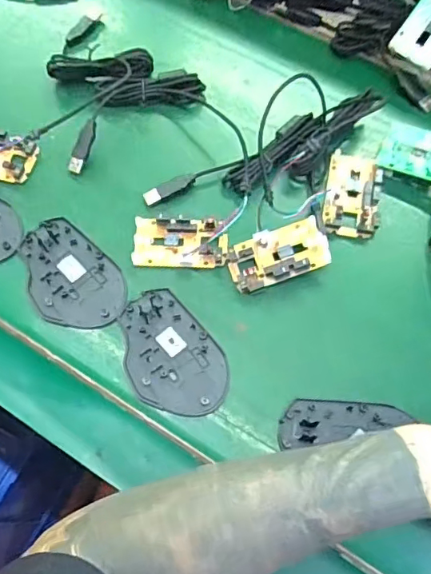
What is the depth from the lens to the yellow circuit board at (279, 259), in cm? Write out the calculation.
Edge pixels: (229, 271), (327, 237)
Real size parallel to the image plane ≈ 8.6 cm
Apparent size = sqrt((327 - 229)^2 + (271 - 237)^2) = 104 px
Focal length ≈ 520 px
Depth = focal length * real size / apparent size = 520 * 8.6 / 104 = 43.0 cm
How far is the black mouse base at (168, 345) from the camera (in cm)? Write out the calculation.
Edge pixels: (169, 290), (169, 413)
Real size parallel to the image plane ≈ 9.8 cm
Apparent size = 413 - 290 = 123 px
Depth = focal length * real size / apparent size = 520 * 9.8 / 123 = 41.4 cm
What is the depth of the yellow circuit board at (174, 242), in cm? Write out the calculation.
Edge pixels: (132, 242), (228, 244)
Real size parallel to the image plane ≈ 8.1 cm
Apparent size = sqrt((228 - 132)^2 + (244 - 242)^2) = 96 px
Depth = focal length * real size / apparent size = 520 * 8.1 / 96 = 43.9 cm
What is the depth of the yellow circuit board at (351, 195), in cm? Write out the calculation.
Edge pixels: (351, 155), (351, 238)
Real size parallel to the image plane ≈ 7.2 cm
Apparent size = 238 - 155 = 83 px
Depth = focal length * real size / apparent size = 520 * 7.2 / 83 = 45.1 cm
